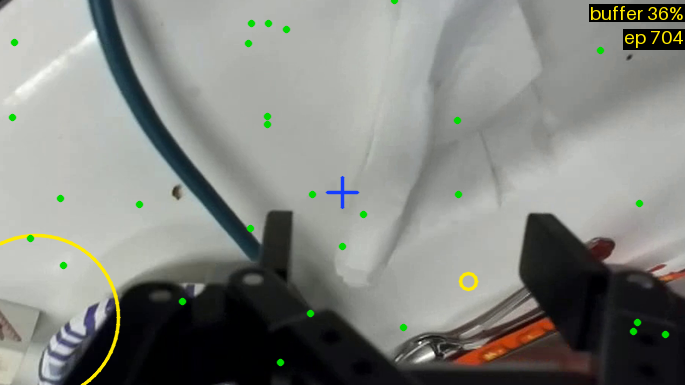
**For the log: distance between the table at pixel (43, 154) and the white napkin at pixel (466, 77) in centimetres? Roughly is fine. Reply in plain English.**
roughly 19 centimetres

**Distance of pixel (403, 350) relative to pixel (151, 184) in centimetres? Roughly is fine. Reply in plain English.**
Approximately 20 centimetres.

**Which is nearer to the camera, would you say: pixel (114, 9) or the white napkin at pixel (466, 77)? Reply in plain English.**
Pixel (114, 9) is closest.

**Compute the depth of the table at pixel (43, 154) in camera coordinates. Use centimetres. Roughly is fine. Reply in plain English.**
Its depth is about 24 centimetres.

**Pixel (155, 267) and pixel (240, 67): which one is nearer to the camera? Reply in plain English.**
Pixel (240, 67) is closer to the camera.

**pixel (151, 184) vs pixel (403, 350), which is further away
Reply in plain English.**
Pixel (403, 350) is further away.

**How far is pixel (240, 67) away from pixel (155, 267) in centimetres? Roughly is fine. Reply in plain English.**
About 12 centimetres, straight-line.

